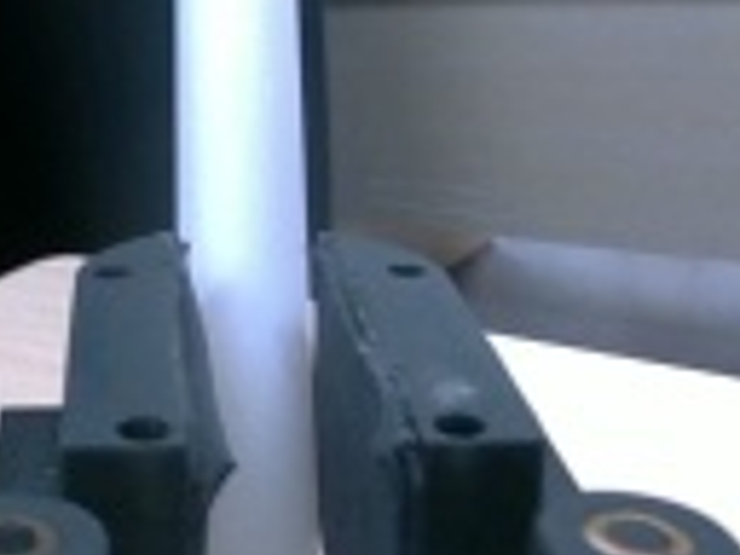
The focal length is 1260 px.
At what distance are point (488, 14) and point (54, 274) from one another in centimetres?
111.7

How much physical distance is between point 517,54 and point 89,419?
1.716m

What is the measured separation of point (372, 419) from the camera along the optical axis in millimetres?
83

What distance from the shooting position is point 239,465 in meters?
0.097

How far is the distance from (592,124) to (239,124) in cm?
165.8

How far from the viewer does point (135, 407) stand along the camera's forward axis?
78 millimetres

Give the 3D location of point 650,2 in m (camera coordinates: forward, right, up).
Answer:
(1.626, 0.334, 0.338)

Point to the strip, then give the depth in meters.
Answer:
(245, 153), 0.108 meters

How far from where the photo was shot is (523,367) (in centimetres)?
57.8

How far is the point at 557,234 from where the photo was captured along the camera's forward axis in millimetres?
1823

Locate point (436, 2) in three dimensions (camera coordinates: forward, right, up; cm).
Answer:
(179.4, 8.4, 38.3)

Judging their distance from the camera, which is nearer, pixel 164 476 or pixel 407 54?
pixel 164 476

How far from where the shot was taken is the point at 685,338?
1799 mm

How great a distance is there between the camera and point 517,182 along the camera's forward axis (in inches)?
71.86

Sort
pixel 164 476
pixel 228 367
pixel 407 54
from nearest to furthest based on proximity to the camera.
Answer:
1. pixel 164 476
2. pixel 228 367
3. pixel 407 54

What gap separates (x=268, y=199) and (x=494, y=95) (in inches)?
67.56

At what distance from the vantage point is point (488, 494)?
7.7 centimetres

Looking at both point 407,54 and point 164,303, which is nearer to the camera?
point 164,303
